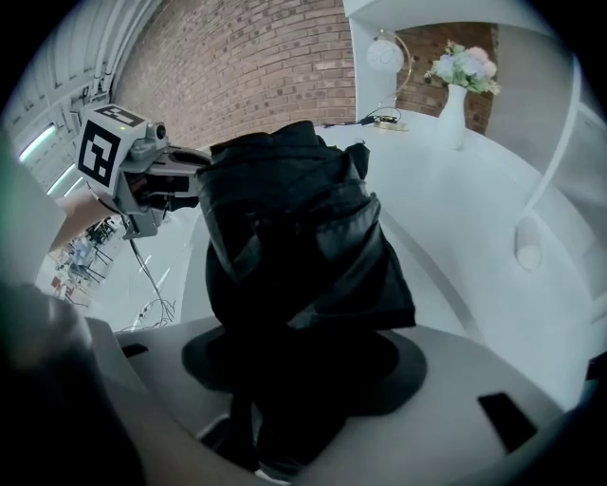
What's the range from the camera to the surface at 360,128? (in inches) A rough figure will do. 17
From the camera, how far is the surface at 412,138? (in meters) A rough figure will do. 0.34
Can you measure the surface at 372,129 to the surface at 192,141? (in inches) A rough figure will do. 73
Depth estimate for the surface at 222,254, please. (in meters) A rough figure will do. 0.07
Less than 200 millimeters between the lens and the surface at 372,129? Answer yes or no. no
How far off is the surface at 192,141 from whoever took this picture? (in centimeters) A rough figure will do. 118
